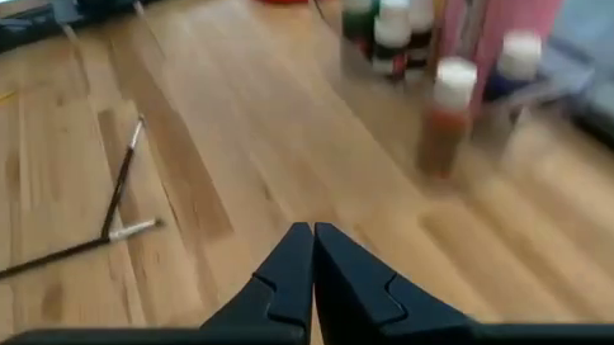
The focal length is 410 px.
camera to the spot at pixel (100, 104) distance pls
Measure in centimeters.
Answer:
46.8 cm
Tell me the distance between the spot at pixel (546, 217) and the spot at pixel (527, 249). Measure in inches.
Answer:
1.4 in
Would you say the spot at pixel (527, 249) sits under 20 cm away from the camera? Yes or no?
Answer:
no
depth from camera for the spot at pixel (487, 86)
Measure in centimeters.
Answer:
34.6 cm
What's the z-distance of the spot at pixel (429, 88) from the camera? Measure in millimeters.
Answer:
444 mm
